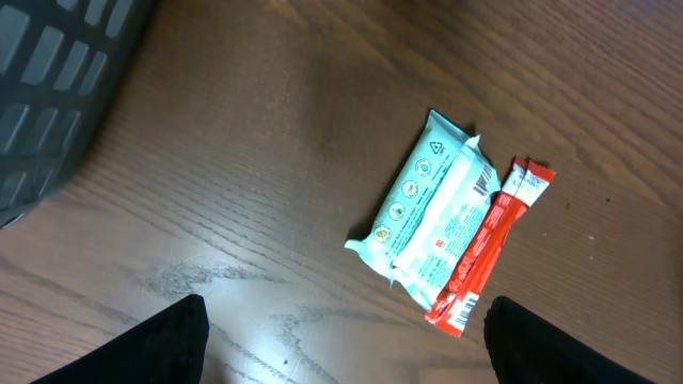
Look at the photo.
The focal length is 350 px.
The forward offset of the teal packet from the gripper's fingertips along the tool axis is 153 mm.
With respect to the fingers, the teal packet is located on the right.
